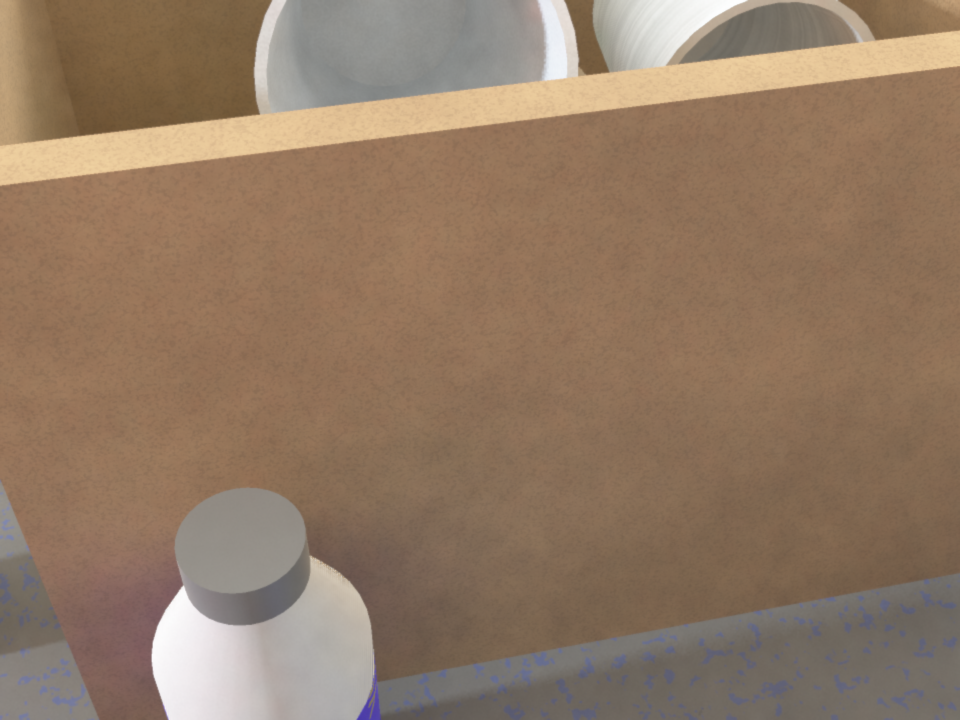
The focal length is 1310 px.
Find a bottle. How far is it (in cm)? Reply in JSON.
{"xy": [261, 621], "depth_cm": 30.0}
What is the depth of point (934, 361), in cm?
37.7
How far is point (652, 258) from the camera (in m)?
0.323
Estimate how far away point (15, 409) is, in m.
0.314
